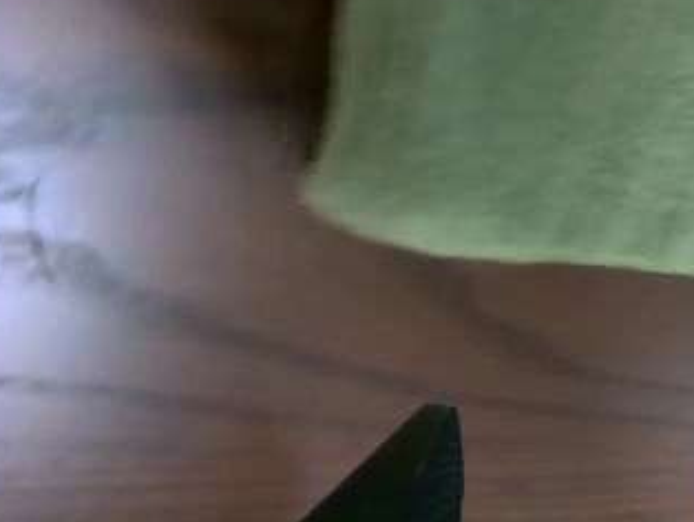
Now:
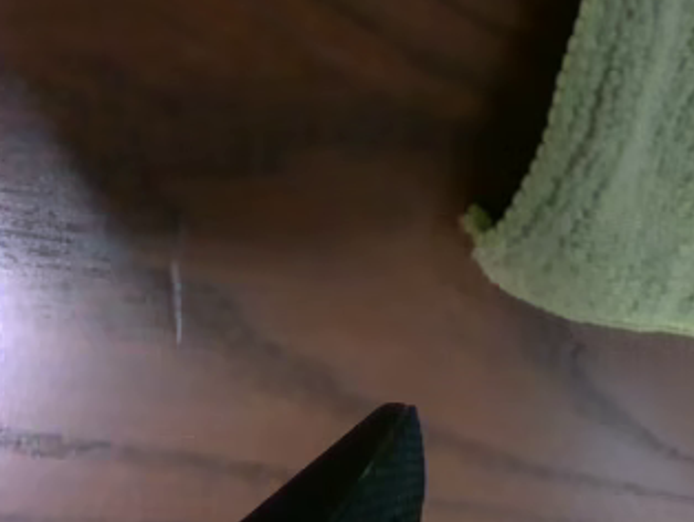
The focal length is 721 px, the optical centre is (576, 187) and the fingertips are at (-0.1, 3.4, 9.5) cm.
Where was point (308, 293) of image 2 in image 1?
[163, 244]
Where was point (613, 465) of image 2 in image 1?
[528, 388]
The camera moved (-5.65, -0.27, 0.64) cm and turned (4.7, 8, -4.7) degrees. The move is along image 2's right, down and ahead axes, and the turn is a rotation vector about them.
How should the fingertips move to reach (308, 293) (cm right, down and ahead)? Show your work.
Match in image 1: (163, 244)
Lens distortion: small
Without the rotation = (163, 244) rotated by (-4.7, -8, 4.7) degrees = (6, 270)
Parallax in x = 6 - 308 = -302 px
Pixels from centre = 6 - 576 = -570 px
Depth = (focal length · move right - pixels from centre · move ahead) / parallax = (721 · (-5.65) - (-570) · 0.64) / (-302) = (-4073.65 - (-364.8)) / (-302) = -3708.85 / (-302) = 12.3 cm
Right of the camera = (x - centre x) · depth / focal length = (308 - 576) · 12.3 / 721 = -4.6 cm
Down from the camera = (y - centre y) · depth / focal length = (293 - 187) · 12.3 / 721 = 1.8 cm
From the fingertips = (right, down, depth) - fingertips = (-4.6, 1.8, 12.3) - (-0.1, 3.4, 9.5) = (-4.5, -1.6, 2.8) cm
Between the fingers? no
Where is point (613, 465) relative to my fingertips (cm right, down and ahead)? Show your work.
Match in image 1: (528, 388)
Lens distortion: small
Without the rotation = (528, 388) rotated by (-4.7, -8, 4.7) degrees = (403, 449)
Parallax in x = 403 - 613 = -210 px
Pixels from centre = 403 - 576 = -173 px
Depth = (focal length · move right - pixels from centre · move ahead) / parallax = (721 · (-5.65) - (-173) · 0.64) / (-210) = (-4073.65 - (-110.72)) / (-210) = -3962.93 / (-210) = 18.9 cm
Right of the camera = (x - centre x) · depth / focal length = (613 - 576) · 18.9 / 721 = 1.0 cm
Down from the camera = (y - centre y) · depth / focal length = (465 - 187) · 18.9 / 721 = 7.3 cm
From the fingertips = (right, down, depth) - fingertips = (1.0, 7.3, 18.9) - (-0.1, 3.4, 9.5) = (1.1, 3.9, 9.4) cm
Between the fingers? no
